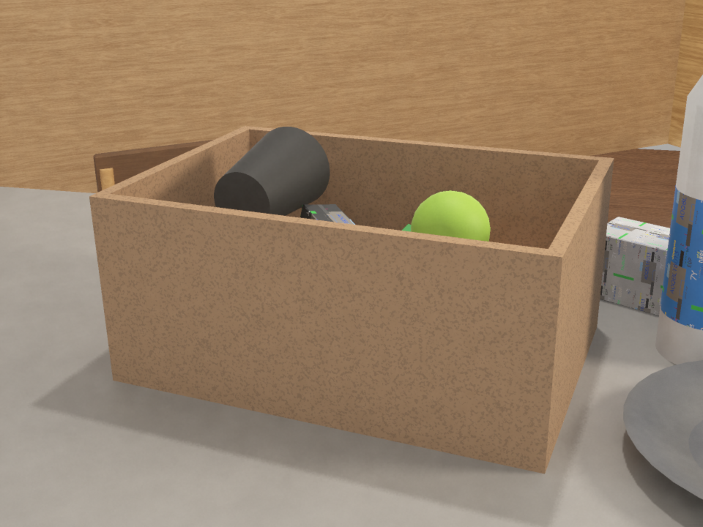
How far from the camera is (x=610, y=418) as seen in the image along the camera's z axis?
0.72 m

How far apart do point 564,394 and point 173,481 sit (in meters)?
0.30

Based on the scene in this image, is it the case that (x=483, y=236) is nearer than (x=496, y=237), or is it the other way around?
(x=483, y=236)

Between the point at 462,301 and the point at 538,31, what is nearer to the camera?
the point at 462,301

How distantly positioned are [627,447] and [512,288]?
175 mm

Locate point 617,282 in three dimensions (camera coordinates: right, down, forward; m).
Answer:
(0.272, 0.020, 0.911)

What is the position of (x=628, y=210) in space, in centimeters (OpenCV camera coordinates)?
(127.8, -24.5, 410.6)

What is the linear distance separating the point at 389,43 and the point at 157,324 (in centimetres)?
367.9

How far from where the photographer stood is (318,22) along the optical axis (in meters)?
4.05

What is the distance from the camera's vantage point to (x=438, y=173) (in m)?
0.86

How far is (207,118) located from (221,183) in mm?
3310

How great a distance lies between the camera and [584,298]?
0.73 metres

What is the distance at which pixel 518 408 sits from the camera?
63.8 centimetres

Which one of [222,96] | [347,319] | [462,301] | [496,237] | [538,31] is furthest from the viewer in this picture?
[538,31]

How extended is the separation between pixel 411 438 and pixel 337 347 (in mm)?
90

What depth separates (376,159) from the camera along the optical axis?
88.5 cm

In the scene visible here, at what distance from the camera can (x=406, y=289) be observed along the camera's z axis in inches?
25.14

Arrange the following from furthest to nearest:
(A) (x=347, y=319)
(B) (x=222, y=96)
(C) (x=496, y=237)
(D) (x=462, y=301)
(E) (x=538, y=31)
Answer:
(E) (x=538, y=31), (B) (x=222, y=96), (C) (x=496, y=237), (A) (x=347, y=319), (D) (x=462, y=301)

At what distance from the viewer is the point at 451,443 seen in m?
0.67

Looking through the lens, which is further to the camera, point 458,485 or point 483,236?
point 483,236

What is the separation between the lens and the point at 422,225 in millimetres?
691

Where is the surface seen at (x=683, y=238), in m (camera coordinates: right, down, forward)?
(0.284, -0.022, 0.763)

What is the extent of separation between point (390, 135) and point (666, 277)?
3667 mm
